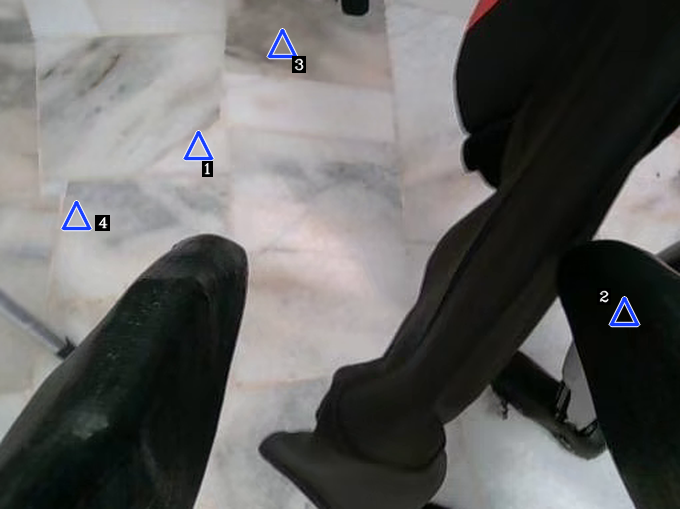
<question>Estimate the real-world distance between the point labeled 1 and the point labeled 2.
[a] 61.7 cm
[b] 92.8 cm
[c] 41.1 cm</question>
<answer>[b] 92.8 cm</answer>
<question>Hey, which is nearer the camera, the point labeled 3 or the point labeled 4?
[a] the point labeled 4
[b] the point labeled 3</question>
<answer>[a] the point labeled 4</answer>
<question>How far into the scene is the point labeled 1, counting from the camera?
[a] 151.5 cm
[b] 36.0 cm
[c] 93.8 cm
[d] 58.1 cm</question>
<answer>[c] 93.8 cm</answer>
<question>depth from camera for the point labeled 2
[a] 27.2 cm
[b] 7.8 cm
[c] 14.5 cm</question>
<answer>[b] 7.8 cm</answer>
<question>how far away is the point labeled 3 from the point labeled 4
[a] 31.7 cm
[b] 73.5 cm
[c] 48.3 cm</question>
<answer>[c] 48.3 cm</answer>
